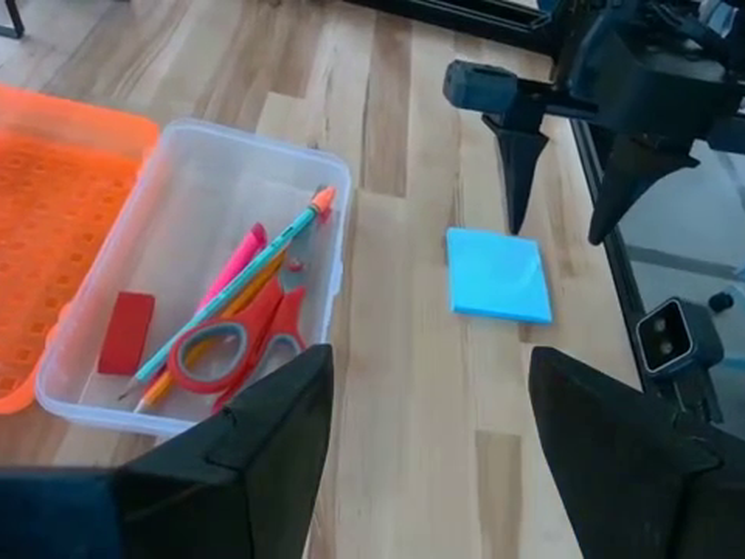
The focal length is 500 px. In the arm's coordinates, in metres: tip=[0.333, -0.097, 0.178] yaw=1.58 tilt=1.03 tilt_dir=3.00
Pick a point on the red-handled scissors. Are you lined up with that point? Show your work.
Red-handled scissors: pixel (241, 345)
Spot straight below the gripper: (328, 544)
Error right in the image ≈ -0.060 m
Error up in the image ≈ 0.095 m
Image right, in the arm's axes = (cos(yaw), sin(yaw)) = (cos(1.58), sin(1.58)) = (-0.009, 1.000)
Image up, in the arm's axes = (-sin(yaw), cos(yaw)) = (-1.000, -0.009)
Move = error right × image right + error up × image up = -0.060 × (-0.009, 1.000) + 0.095 × (-1.000, -0.009) = (-0.094, -0.061) m
Target = tip + move = (0.333, -0.097) + (-0.094, -0.061) = (0.239, -0.158) m
Length of the move = √((-0.094)² + (-0.061)²) = 0.112 m
Lined up (within 0.02 m)? 0.112 ≥ 0.02, so no
